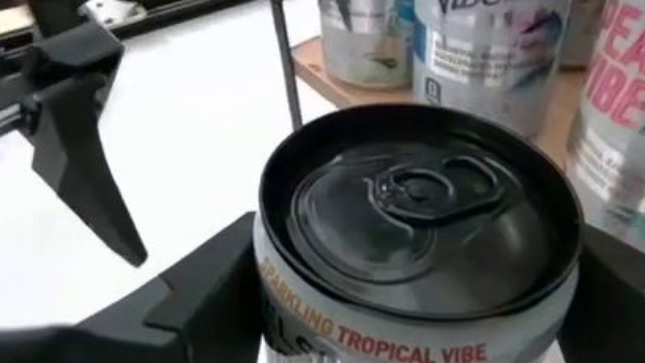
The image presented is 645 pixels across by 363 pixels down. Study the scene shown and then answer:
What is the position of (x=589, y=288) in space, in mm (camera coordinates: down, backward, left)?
(17, -78, -42)

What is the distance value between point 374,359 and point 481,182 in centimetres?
3.9

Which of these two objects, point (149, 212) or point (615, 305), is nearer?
point (615, 305)

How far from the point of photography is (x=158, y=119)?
19.76 inches

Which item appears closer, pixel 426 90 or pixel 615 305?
pixel 615 305

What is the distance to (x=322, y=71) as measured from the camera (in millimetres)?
254

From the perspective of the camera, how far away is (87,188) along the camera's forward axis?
229 millimetres

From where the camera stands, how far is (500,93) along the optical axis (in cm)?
18.1

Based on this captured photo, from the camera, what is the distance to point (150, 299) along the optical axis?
0.071m

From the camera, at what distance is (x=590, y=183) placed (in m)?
0.142

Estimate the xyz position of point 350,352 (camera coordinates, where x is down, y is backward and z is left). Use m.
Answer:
(0.025, -0.075, -0.004)

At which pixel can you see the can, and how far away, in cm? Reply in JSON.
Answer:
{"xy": [417, 212], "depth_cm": 8.6}

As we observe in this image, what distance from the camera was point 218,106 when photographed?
1.662 ft

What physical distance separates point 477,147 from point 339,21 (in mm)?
136

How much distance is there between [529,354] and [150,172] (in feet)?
1.352

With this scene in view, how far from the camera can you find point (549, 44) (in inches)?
6.71

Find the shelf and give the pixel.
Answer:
(398,100)

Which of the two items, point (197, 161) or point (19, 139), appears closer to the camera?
point (197, 161)
